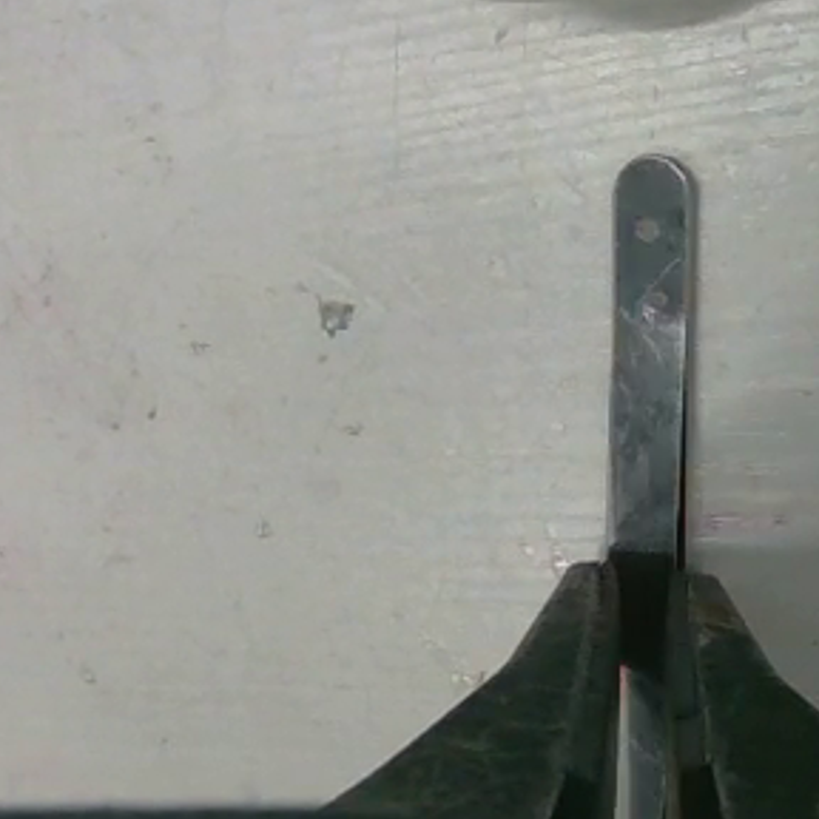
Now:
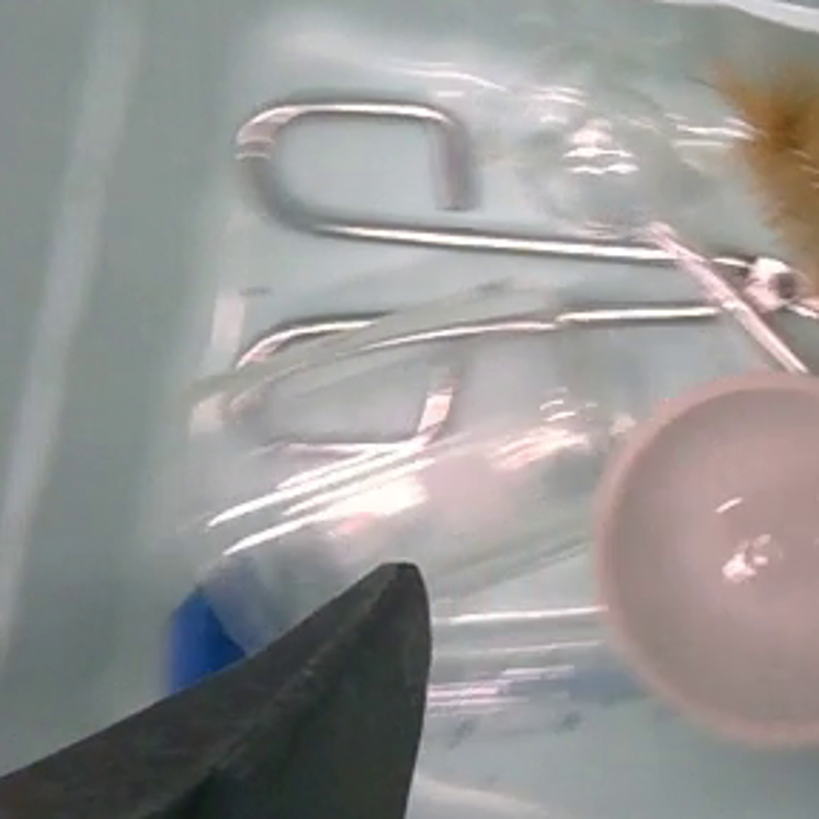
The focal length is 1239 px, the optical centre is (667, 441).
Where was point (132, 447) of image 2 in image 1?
out of view
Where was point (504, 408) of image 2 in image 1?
out of view
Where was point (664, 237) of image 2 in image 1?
out of view
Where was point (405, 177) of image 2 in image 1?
out of view
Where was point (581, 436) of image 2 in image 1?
out of view
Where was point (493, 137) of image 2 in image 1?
out of view
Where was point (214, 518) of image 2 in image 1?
out of view
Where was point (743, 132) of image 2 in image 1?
out of view
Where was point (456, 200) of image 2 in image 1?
out of view
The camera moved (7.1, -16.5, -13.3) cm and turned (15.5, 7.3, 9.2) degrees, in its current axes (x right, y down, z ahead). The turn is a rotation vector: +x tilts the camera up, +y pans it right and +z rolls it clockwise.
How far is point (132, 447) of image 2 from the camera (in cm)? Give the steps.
Match in image 1: out of view, so can't triangulate
Depth by eye ≈ 27.3 cm
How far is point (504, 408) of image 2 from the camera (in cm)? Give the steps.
Match in image 1: out of view, so can't triangulate
Depth by eye ≈ 26.4 cm
